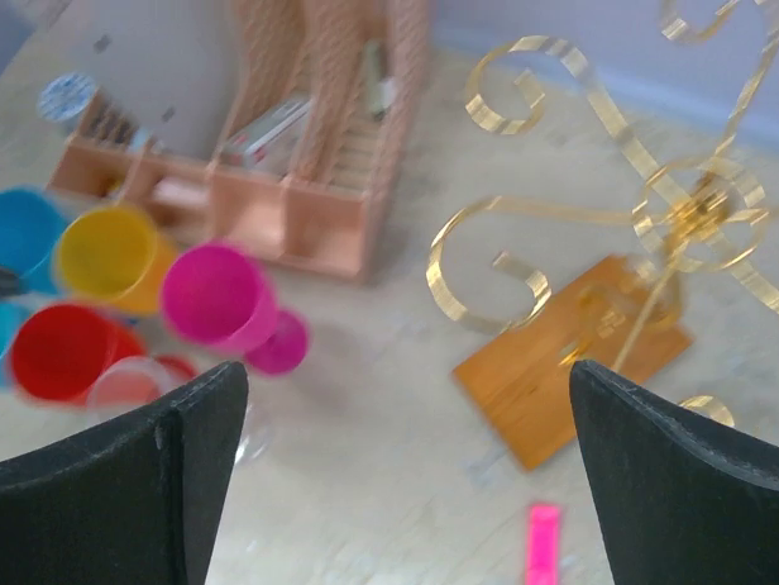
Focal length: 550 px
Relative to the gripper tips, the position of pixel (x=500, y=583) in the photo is lower.
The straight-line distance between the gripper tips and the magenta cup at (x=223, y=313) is 39.0 centimeters.
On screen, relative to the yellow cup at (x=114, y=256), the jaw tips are lower.
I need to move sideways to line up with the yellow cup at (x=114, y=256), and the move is 26.6 centimeters to the left.
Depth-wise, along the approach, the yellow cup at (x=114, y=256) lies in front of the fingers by 26.3 centimeters.
